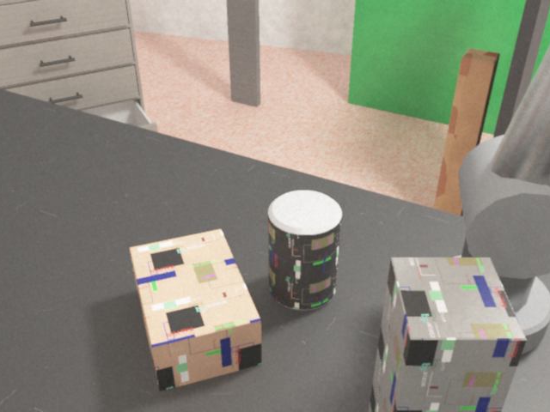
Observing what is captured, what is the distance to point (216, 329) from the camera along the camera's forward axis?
1.752ft

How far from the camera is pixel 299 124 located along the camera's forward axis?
99.05 inches

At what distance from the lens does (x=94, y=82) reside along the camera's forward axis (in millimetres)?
2010

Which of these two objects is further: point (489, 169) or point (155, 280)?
point (155, 280)

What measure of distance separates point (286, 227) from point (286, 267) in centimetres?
4.8

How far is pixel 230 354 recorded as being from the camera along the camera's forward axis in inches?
21.87

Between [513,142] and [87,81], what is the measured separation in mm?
1747

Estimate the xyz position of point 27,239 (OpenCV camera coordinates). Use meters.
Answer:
(-0.308, 0.042, 0.736)

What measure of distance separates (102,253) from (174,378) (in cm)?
22.6

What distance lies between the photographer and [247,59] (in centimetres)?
253.2

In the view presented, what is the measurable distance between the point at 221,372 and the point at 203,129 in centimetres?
199.0

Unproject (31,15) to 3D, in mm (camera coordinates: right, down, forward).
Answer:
(-744, -581, 1811)

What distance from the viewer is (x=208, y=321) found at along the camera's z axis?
54.2 centimetres

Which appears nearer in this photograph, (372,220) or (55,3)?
(372,220)

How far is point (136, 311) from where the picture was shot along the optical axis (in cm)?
63.7

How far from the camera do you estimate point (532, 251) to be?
20.43 inches

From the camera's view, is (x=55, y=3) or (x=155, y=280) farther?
(x=55, y=3)

